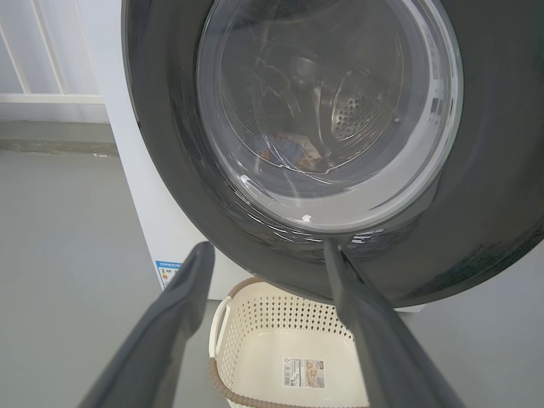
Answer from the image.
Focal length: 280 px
If you measured from the camera, how much farther would point (38, 185) be than point (127, 246), in cm? Reply in plain English.
Answer: Along the optical axis, point (38, 185) is offset behind point (127, 246) by 22.5 cm.
If you measured from the camera, how much farther would point (33, 287) be than point (274, 380), in cm? Reply in plain English.
Answer: Along the optical axis, point (33, 287) is offset behind point (274, 380) by 15.0 cm.
If you measured from the camera, how much farther would point (27, 59) be than point (247, 290), in cm? Reply in plain English.
Answer: Along the optical axis, point (27, 59) is offset behind point (247, 290) by 47.0 cm.
If you measured straight from point (27, 59) to point (274, 380) with a ruler, what would you get, in cm? Reply in plain English.
Answer: The segment joining point (27, 59) and point (274, 380) has a length of 134.1 cm.
Estimate the camera's range to point (70, 86). Report lengths in cm. Reply in plain English.
Answer: Looking through the camera, point (70, 86) is about 103.7 cm away.
If I drew a straight line from point (38, 185) to point (33, 287), how long would it be, in cm? Reply in plain English.
Answer: Measured in 3D, the distance from point (38, 185) to point (33, 287) is 52.0 cm.
Using depth, how far is point (127, 246) from point (247, 290), in cm? Reply in plain English.
Answer: The estimated distance from point (247, 290) to point (127, 246) is 43.2 cm.
